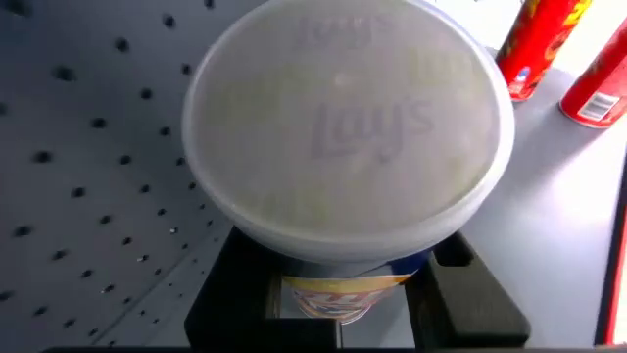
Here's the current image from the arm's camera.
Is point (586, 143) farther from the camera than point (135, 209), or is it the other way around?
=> point (586, 143)
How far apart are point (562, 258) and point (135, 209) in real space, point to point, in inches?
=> about 14.1 inches
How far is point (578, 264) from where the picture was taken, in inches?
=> about 11.4 inches
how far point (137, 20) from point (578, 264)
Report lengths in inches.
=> about 15.2 inches
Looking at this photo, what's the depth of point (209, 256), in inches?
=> about 11.2 inches
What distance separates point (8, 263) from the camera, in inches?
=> about 6.3 inches
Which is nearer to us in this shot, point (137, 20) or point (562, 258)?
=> point (137, 20)
